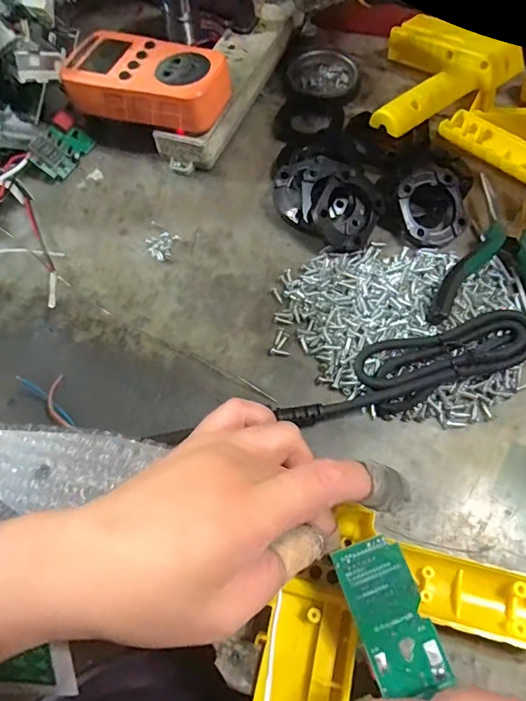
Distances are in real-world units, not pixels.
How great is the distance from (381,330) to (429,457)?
0.280 ft

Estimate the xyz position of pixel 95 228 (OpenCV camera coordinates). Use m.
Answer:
(-0.134, -0.098, 0.368)

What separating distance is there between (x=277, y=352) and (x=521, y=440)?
165mm

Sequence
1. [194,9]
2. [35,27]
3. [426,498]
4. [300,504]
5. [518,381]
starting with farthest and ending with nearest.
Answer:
[194,9] > [35,27] > [518,381] > [426,498] > [300,504]

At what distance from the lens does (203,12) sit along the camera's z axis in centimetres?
49.6

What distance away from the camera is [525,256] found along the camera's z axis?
0.334 meters

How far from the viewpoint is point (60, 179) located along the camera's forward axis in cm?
38.9

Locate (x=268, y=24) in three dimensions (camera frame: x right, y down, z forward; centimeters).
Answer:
(0.5, -32.0, 44.8)

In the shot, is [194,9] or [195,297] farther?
[194,9]

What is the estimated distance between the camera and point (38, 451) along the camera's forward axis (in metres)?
0.266

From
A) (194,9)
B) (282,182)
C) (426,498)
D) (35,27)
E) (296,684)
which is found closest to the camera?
(296,684)

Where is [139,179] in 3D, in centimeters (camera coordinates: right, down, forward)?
(-10.6, -14.6, 39.2)

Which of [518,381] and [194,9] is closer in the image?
[518,381]

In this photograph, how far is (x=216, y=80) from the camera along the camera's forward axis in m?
0.352

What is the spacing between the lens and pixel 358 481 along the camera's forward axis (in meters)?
0.191

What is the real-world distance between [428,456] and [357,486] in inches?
4.46

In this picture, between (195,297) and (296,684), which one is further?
(195,297)

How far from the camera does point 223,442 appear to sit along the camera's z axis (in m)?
0.214

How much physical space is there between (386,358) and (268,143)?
0.242 meters

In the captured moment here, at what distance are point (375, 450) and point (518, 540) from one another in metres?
0.091

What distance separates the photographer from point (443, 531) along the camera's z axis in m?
0.262

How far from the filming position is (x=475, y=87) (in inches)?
16.31

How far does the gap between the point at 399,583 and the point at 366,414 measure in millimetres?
105
